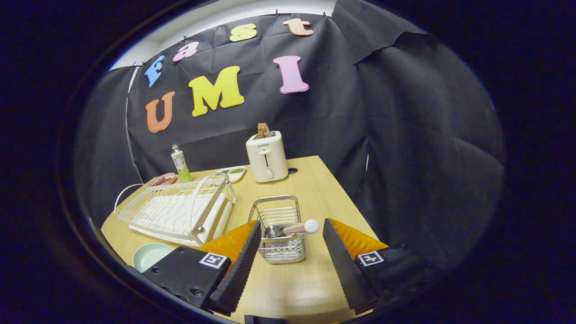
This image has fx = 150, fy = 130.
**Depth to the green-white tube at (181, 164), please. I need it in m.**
Around 0.523 meters.

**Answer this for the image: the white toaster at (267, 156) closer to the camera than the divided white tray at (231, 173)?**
yes

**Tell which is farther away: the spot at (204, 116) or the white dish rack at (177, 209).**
The spot at (204, 116) is more distant.

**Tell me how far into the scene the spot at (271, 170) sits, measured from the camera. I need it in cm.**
Maybe 47.0 centimeters.

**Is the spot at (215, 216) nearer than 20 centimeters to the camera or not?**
no

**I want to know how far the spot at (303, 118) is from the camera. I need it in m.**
Close to 0.768 meters.

